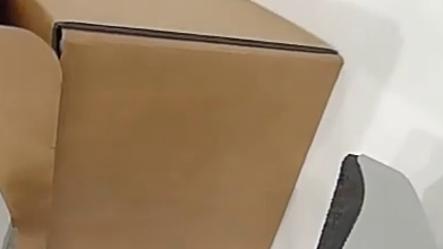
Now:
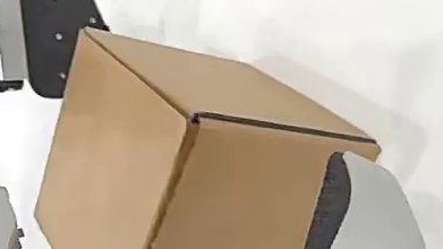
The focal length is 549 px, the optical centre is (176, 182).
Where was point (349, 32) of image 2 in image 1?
out of view
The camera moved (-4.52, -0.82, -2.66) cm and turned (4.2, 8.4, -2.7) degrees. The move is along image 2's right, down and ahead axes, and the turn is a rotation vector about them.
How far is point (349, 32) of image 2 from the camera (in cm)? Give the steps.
Match in image 1: out of view, so can't triangulate
Estimated depth ≈ 20.1 cm
